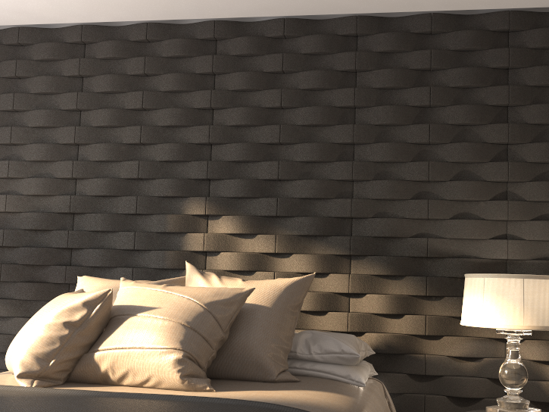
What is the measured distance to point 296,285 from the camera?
300cm

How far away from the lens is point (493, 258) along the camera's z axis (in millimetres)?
3293

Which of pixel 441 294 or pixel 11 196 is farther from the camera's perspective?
pixel 11 196

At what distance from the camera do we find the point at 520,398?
2.79m

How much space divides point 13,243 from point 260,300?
1768 mm

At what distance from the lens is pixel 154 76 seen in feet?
12.7

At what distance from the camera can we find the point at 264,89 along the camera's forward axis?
3.70m

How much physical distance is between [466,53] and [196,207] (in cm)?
167

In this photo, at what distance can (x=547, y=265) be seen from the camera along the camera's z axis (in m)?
3.21

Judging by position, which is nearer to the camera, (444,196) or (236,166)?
(444,196)

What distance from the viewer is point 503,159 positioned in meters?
3.37

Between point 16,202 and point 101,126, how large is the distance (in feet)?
2.15

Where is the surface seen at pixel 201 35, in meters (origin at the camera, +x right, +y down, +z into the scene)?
(-0.40, -0.96, 3.82)

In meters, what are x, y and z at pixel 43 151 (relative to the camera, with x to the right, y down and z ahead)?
(-1.32, -0.31, 3.94)

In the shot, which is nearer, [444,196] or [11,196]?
[444,196]

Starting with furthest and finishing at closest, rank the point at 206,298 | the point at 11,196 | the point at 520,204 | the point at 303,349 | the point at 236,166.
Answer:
the point at 11,196, the point at 236,166, the point at 520,204, the point at 303,349, the point at 206,298

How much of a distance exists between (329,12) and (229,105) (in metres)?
0.74

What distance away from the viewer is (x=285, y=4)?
355 cm

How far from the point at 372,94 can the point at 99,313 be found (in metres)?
1.82

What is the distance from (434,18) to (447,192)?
3.05 feet

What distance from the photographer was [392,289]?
341 cm

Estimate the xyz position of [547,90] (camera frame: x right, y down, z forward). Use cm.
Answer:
(141, -60, 336)

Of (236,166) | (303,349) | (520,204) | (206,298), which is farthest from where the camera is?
(236,166)
